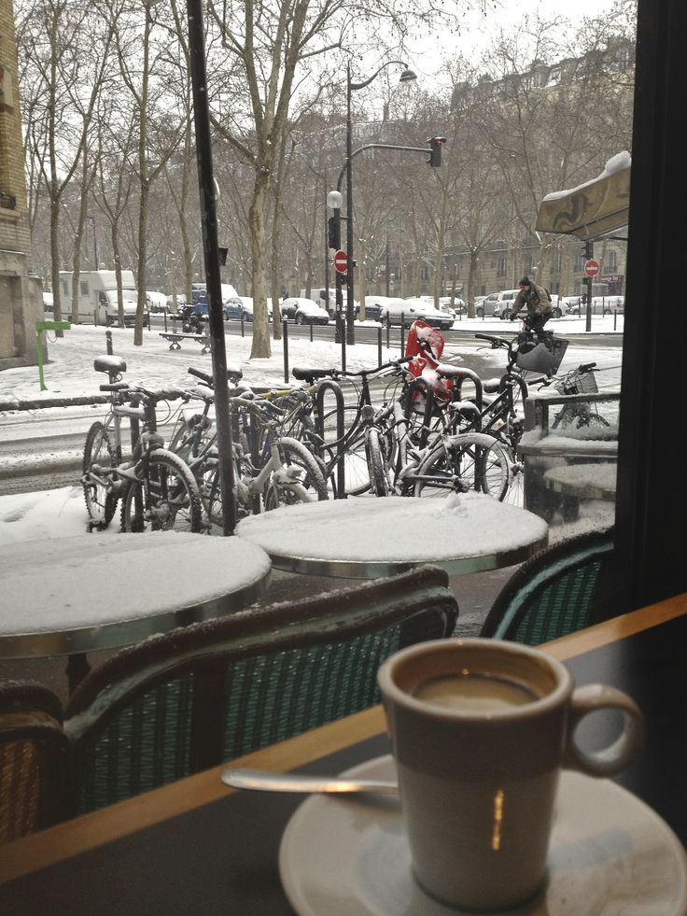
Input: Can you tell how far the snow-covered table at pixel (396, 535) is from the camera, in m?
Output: Roughly 2.171 metres from the viewpoint.
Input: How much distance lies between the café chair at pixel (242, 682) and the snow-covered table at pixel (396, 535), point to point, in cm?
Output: Looks like 78.1 centimetres.
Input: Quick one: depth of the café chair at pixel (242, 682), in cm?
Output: 142.8 centimetres, roughly.
